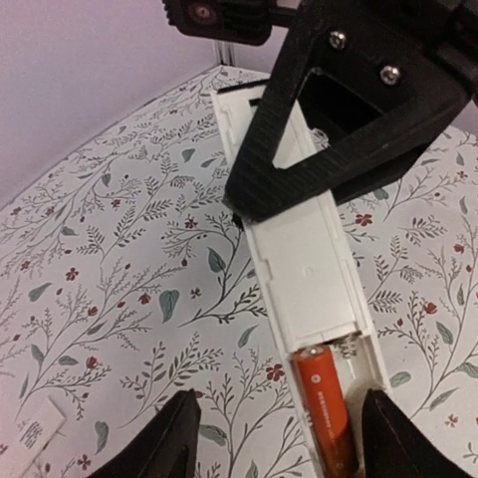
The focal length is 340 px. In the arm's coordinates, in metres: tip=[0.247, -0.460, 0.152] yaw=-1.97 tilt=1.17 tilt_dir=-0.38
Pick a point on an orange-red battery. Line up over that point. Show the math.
Orange-red battery: pixel (315, 360)
Spot straight below the gripper: (289, 453)
Offset right in the image ~ 0.010 m
Offset up in the image ~ 0.009 m
Image right, in the arm's axes = (cos(yaw), sin(yaw)) = (cos(-1.97), sin(-1.97)) = (-0.389, -0.921)
Image up, in the arm's axes = (-sin(yaw), cos(yaw)) = (0.921, -0.389)
Move = offset right * image right + offset up * image up = 0.010 * (-0.389, -0.921) + 0.009 * (0.921, -0.389) = (0.004, -0.013) m
Goal = tip + move = (0.247, -0.460) + (0.004, -0.013) = (0.251, -0.473) m
Distance to move = sqrt(0.004**2 + (-0.013)**2) = 0.014 m
Already lined up (within 0.02 m)? 0.014 < 0.02, so yes
